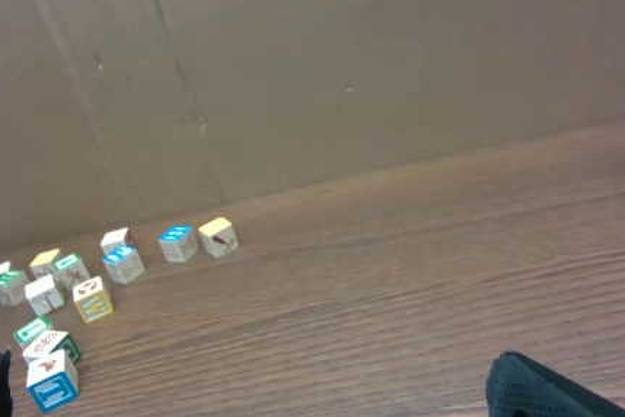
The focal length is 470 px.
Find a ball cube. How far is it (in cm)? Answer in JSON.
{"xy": [177, 239], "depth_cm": 52.7}
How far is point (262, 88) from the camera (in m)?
0.59
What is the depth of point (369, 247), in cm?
46.1
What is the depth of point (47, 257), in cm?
58.2
